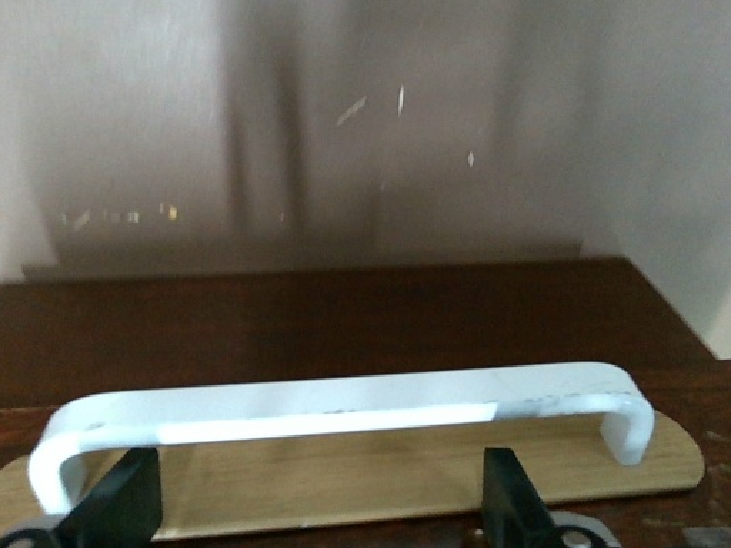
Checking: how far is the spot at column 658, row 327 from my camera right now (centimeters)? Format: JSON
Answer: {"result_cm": 26.2}
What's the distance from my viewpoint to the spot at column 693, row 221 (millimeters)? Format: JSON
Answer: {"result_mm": 310}
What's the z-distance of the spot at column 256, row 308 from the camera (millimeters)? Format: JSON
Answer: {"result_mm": 261}
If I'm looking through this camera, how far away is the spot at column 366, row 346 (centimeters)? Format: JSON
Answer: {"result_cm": 24.3}
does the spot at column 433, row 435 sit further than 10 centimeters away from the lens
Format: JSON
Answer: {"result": true}
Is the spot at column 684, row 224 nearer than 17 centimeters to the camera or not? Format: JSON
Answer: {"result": false}
